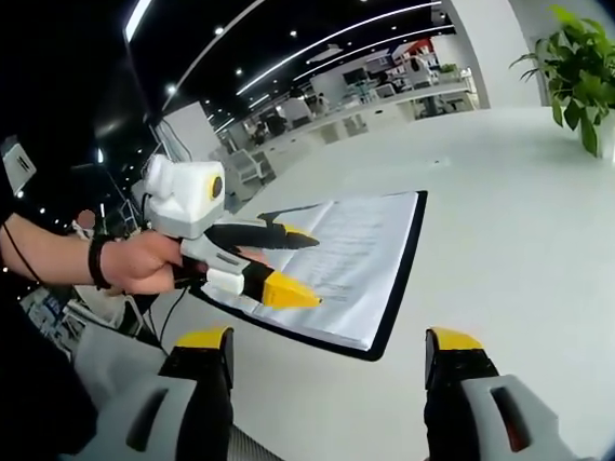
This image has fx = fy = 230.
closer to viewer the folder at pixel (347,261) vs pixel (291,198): The folder at pixel (347,261).
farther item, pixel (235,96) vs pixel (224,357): Pixel (235,96).
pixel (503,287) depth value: 0.166m.
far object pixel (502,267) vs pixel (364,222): Pixel (364,222).
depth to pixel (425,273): 0.241m.
